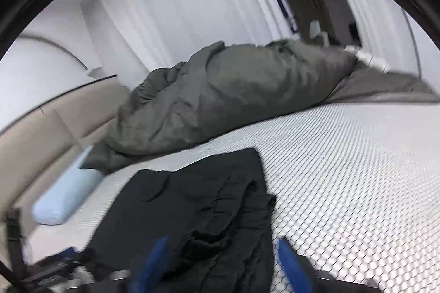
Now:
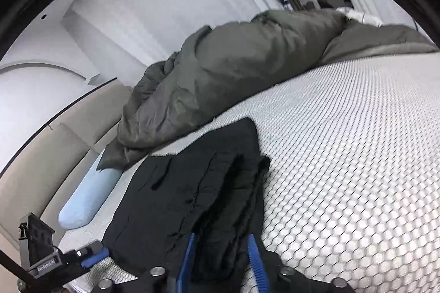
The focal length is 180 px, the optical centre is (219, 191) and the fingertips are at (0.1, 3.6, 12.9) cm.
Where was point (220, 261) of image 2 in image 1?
out of view
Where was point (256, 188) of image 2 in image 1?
[266, 227]
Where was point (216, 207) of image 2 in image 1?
[225, 239]
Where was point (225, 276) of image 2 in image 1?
out of view
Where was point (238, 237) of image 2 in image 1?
[248, 277]
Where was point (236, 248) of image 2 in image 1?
[246, 287]
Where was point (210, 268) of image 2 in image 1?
out of view
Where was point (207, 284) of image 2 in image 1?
out of view
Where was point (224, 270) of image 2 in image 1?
out of view
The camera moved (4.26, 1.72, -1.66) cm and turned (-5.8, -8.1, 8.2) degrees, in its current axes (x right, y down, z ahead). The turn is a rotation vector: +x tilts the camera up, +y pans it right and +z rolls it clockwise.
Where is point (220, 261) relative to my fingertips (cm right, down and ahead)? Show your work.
In image 1: out of view, so can't triangulate
Depth by eye ≈ 15.6 cm
Right of the camera ≈ 0.1 cm
Down from the camera ≈ 6.4 cm
Offset = (right, down, depth) - fingertips = (0.1, 6.4, 15.6) - (0.1, 3.6, 12.9) = (0.0, 2.8, 2.7) cm
If I closed now, would that point be between the fingertips? no
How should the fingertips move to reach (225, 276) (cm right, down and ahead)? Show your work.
In image 1: out of view, so can't triangulate
Depth by eye ≈ 15.1 cm
Right of the camera ≈ 0.5 cm
Down from the camera ≈ 7.7 cm
Offset = (right, down, depth) - fingertips = (0.5, 7.7, 15.1) - (0.1, 3.6, 12.9) = (0.4, 4.1, 2.2) cm
If I closed now, would that point be between the fingertips? no
